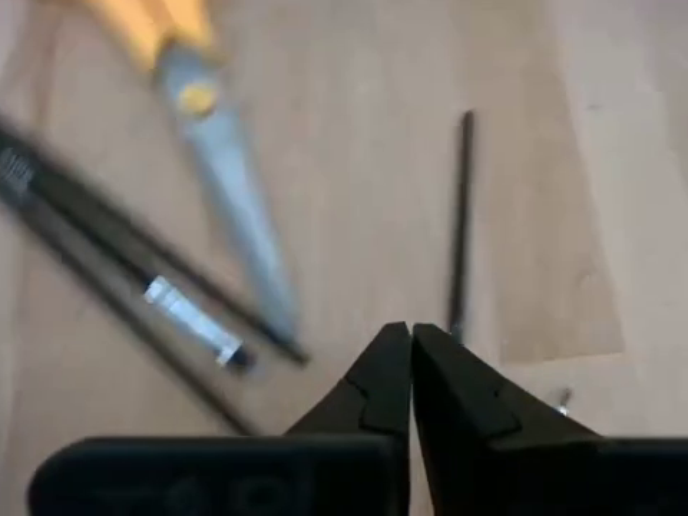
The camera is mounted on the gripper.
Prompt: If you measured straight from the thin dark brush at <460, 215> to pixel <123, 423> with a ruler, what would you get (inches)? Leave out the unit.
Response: 4.7

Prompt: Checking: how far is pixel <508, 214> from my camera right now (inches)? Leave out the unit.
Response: 6.5

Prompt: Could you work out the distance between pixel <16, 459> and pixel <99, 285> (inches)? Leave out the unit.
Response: 1.8

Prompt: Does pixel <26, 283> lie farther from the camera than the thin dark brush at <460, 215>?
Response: nope

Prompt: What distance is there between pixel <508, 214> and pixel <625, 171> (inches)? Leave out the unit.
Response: 2.3

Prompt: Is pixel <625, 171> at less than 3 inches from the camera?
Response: nope

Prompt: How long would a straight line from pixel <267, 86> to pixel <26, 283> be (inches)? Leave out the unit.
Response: 3.7

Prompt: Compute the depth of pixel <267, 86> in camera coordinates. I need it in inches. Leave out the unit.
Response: 6.4

